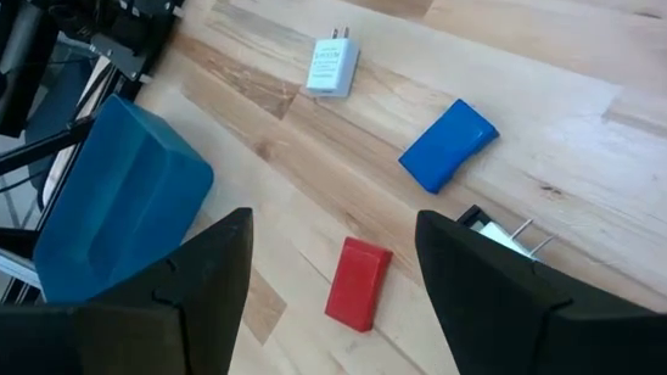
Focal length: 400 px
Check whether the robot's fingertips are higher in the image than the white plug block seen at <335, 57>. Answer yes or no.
No.
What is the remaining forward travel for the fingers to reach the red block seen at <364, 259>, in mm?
About 154mm along the axis.
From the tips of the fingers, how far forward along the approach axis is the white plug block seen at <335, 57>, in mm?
260mm.
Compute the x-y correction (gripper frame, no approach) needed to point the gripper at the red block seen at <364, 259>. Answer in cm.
Shift 3.8cm to the right and 11.9cm down.
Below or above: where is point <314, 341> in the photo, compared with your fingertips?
In the photo, point <314, 341> is below the fingertips.
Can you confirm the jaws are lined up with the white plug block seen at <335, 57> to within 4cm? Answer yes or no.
Yes.
